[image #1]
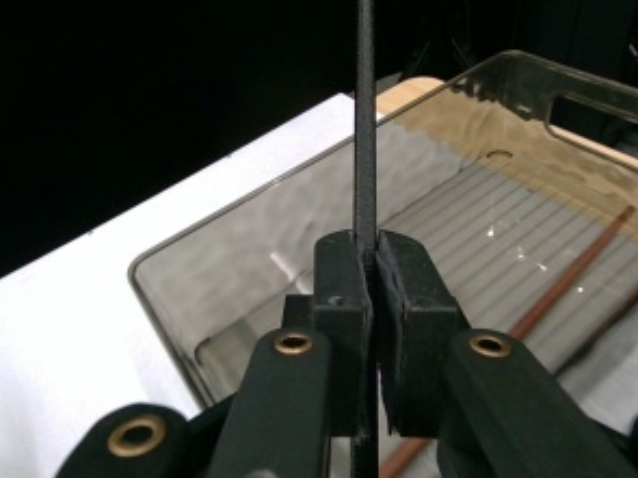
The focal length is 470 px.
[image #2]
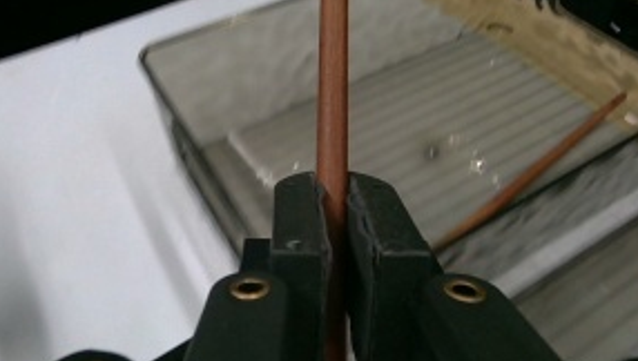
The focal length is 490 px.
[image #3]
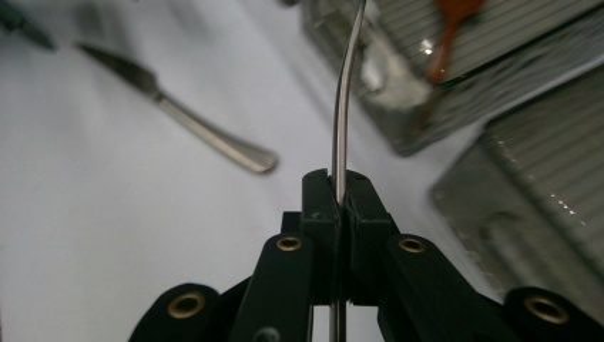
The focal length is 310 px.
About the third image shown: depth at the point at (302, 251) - 6.6 cm.
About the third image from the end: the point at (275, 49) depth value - 65.2 cm.
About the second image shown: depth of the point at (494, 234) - 17.6 cm.
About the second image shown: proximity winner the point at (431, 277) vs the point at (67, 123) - The point at (431, 277).
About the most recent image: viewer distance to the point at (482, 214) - 15.2 cm.
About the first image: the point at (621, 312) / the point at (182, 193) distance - 30.3 cm.
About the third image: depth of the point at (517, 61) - 15.6 cm.
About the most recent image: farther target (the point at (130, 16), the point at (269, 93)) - The point at (130, 16).
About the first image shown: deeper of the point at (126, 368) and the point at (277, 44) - The point at (277, 44).
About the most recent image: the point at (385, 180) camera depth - 20.5 cm.
